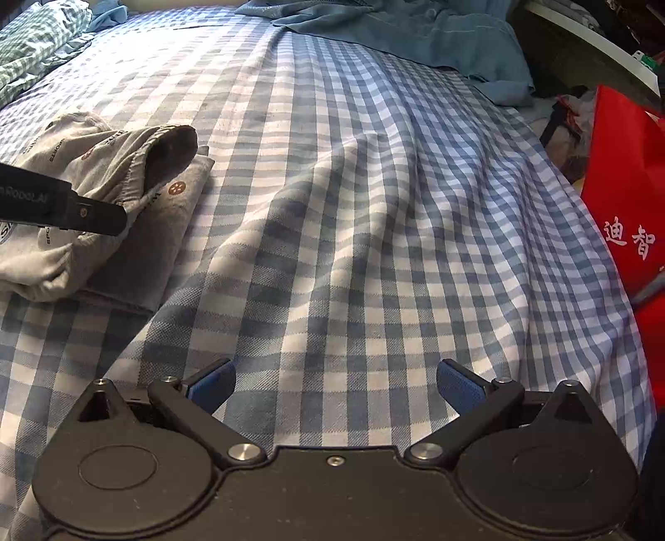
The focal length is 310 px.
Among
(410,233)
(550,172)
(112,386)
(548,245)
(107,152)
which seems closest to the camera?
(112,386)

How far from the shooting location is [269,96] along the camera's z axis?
369mm

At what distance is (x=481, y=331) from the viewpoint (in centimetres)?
24.7

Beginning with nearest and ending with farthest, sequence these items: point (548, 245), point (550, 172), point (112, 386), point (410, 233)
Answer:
point (112, 386) → point (410, 233) → point (548, 245) → point (550, 172)

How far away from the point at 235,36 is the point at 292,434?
2.526 ft

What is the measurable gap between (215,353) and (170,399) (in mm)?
115

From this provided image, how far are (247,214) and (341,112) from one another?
232 millimetres

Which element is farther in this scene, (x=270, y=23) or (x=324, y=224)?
(x=270, y=23)

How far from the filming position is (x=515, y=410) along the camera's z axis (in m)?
0.075

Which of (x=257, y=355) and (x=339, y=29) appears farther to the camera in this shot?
(x=339, y=29)

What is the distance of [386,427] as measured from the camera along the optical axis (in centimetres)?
18.9

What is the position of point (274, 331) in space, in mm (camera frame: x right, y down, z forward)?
(-42, 30, 205)

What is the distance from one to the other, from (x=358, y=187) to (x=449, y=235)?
10.4 centimetres

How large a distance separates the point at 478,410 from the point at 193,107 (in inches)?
17.01

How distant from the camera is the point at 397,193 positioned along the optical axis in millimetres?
283

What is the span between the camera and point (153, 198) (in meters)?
0.226

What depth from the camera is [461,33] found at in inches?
25.88

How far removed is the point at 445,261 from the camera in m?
0.281

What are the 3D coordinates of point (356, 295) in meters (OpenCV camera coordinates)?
(0.015, 0.005, 0.231)

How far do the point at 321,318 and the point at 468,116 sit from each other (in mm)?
514

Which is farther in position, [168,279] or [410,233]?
[410,233]

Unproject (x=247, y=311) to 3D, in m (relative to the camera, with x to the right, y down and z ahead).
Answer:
(-0.060, 0.016, 0.201)

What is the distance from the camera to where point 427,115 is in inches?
17.65
